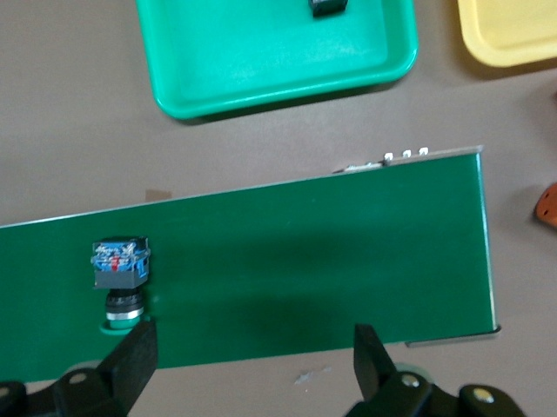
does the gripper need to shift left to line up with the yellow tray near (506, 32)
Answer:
No.
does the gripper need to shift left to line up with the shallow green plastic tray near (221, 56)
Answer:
Yes.
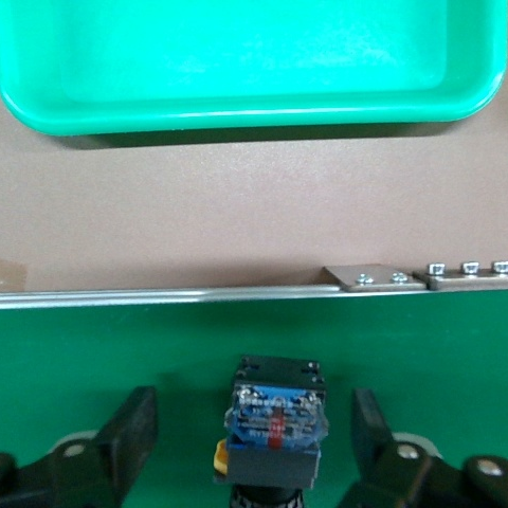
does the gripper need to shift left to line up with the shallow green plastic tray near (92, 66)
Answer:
Yes.
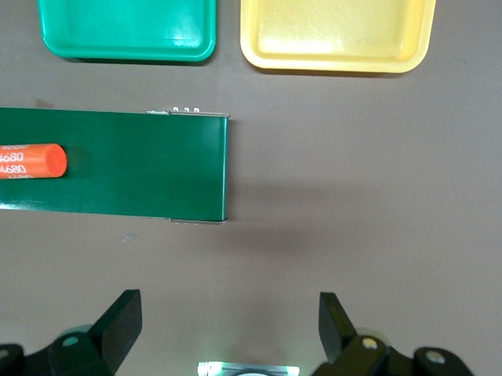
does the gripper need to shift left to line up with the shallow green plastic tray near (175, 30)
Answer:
Yes.
